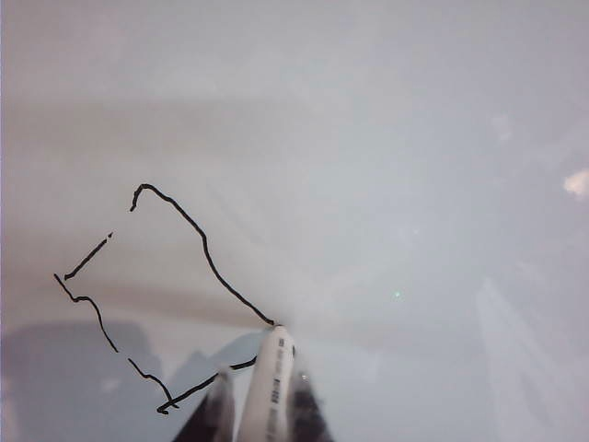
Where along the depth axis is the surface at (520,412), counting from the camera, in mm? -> 167 mm
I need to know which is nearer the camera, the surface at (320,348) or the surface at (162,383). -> the surface at (320,348)
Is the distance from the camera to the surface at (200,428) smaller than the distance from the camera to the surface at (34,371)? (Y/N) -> Y
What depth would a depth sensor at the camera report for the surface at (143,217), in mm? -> 210 mm
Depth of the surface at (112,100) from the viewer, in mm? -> 204 mm
